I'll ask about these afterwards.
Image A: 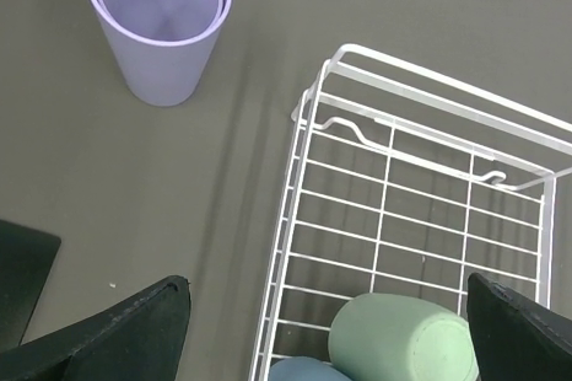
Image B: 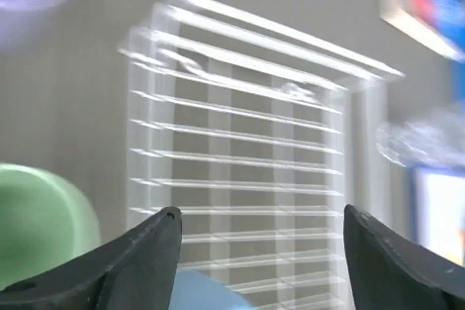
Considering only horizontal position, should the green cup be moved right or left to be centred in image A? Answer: Left.
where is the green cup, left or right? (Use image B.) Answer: Left.
